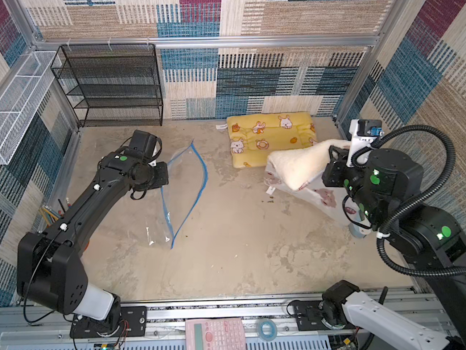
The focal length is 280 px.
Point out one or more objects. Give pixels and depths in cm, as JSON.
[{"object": "black wire mesh shelf", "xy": [107, 85], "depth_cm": 110.8}, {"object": "pink calculator", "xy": [203, 337], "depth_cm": 71.5}]
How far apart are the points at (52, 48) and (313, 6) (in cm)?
87.8
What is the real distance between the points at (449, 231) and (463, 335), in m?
0.158
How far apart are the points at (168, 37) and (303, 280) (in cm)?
89.3
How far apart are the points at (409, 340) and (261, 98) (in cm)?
89.4
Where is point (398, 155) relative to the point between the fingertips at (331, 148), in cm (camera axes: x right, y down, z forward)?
0.5, 1.1, -20.0
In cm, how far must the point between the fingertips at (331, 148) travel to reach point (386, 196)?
21.2
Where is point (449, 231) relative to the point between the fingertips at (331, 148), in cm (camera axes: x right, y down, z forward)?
5.5, 11.8, -23.3
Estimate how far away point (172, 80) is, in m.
1.112
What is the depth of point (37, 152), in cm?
97.7
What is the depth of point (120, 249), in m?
0.879
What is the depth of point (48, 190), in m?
1.047
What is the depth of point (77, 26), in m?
0.913
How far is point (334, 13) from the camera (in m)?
0.900
